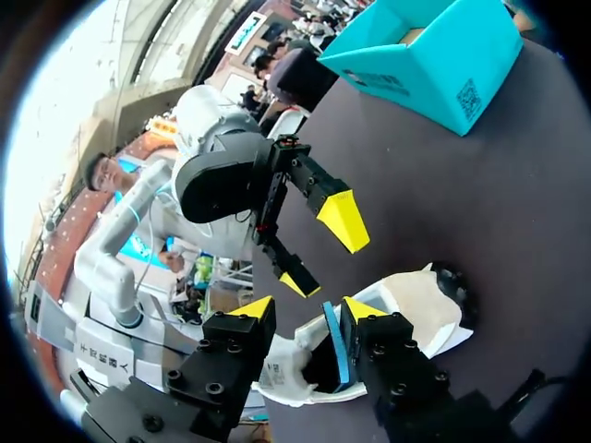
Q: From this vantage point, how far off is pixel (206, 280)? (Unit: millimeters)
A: 1838mm.
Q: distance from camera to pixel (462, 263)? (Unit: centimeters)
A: 15.2cm.
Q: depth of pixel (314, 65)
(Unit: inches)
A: 45.0in.
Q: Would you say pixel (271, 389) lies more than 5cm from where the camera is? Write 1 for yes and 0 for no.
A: 1
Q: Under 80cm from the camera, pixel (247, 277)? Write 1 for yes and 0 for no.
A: 0
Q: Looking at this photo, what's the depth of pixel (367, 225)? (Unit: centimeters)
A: 28.4cm.
